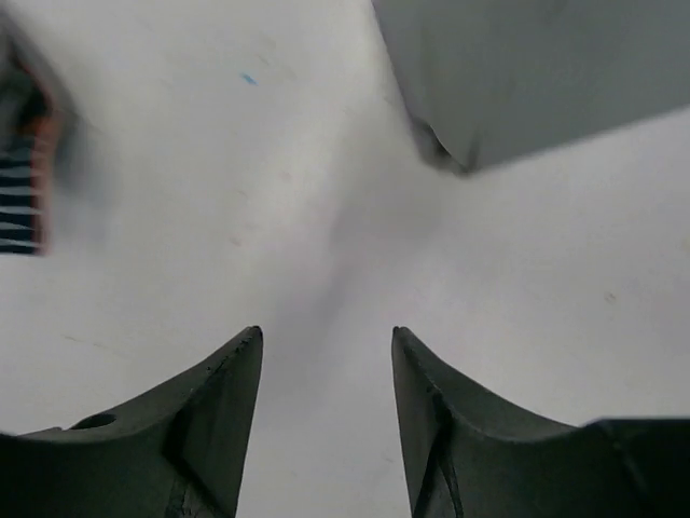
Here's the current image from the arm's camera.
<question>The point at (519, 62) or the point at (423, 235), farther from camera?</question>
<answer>The point at (423, 235).</answer>
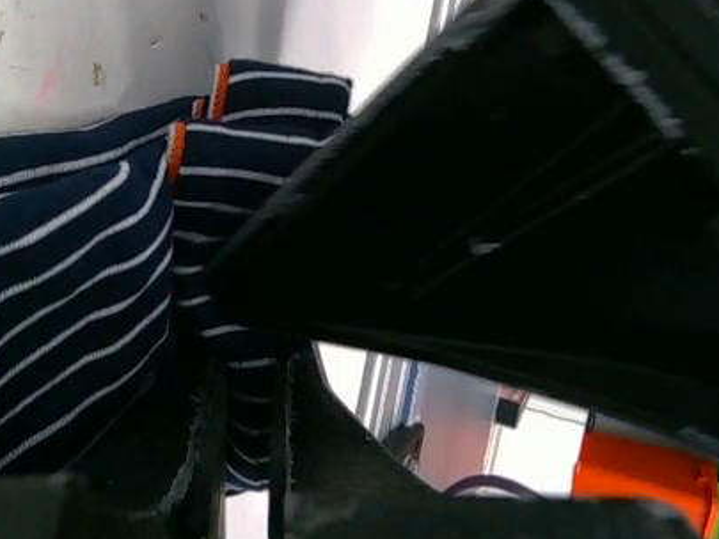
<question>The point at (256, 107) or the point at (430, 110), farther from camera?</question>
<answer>The point at (256, 107).</answer>
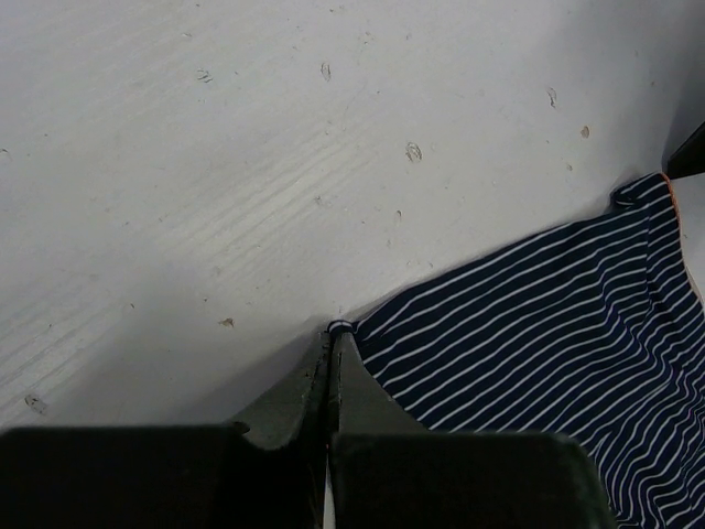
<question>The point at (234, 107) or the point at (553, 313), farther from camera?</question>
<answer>The point at (553, 313).</answer>
